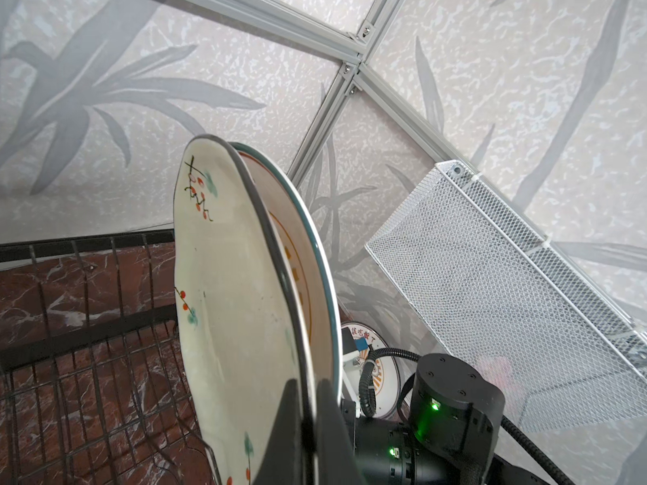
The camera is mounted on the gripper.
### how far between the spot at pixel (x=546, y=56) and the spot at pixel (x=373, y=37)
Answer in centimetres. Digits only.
26.3

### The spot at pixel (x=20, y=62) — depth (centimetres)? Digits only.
25.9

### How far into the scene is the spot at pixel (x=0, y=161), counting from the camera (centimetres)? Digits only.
30.5

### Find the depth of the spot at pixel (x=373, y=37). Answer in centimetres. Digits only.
48.8

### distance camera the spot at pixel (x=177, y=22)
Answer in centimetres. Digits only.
31.9

